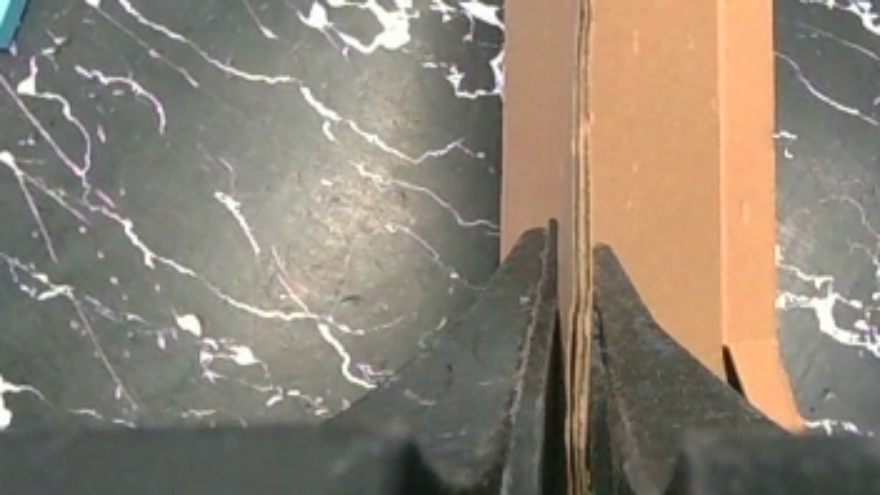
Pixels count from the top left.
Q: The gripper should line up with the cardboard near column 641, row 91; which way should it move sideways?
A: Right
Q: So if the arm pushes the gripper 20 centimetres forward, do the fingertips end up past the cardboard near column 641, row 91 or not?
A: Yes
